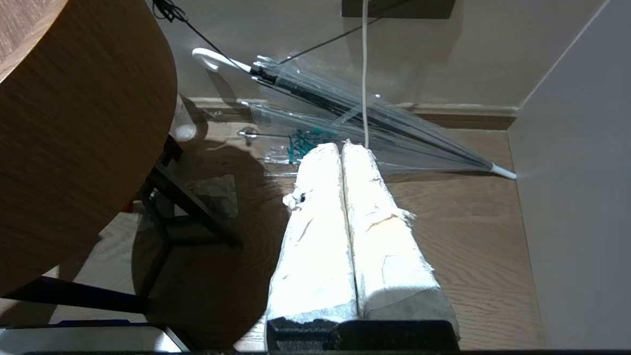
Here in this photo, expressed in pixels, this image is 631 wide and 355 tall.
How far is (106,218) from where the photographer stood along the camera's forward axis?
1.011ft

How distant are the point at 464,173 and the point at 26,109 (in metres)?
0.789

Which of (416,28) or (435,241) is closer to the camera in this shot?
(416,28)

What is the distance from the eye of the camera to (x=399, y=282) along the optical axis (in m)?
0.072

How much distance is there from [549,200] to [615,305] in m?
0.212

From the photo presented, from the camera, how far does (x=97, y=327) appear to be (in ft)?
1.519

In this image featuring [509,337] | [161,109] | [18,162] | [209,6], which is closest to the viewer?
[18,162]

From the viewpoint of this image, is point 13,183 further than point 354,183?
Yes

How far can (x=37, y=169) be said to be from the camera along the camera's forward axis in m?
0.229

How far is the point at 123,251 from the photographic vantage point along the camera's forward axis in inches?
29.50

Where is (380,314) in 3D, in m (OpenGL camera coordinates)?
(0.013, -0.027, -0.068)

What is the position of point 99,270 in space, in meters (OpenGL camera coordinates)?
(-0.470, -0.202, -0.736)

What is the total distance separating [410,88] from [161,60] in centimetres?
53.8

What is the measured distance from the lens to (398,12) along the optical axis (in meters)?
0.558

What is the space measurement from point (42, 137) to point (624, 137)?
661 mm

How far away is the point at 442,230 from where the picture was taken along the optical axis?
2.480 feet

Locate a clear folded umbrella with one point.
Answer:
(351, 115)

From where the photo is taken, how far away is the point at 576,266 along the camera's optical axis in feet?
1.888
